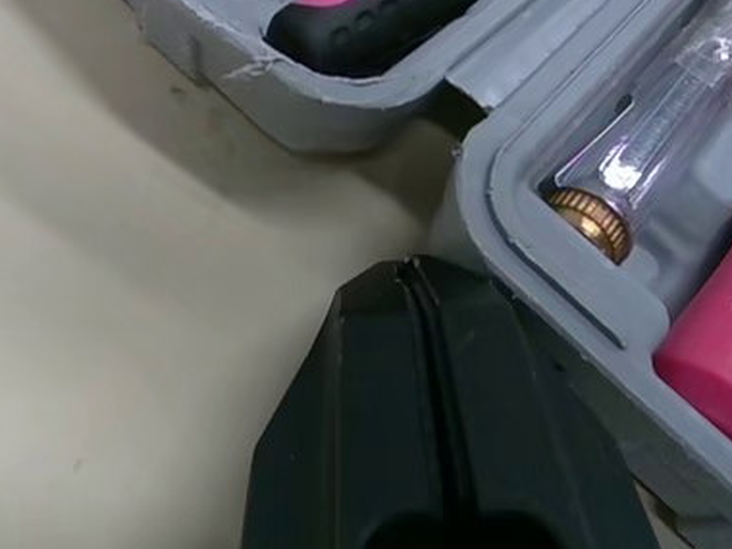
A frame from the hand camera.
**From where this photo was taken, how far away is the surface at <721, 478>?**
83 millimeters

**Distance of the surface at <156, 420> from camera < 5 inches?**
Yep

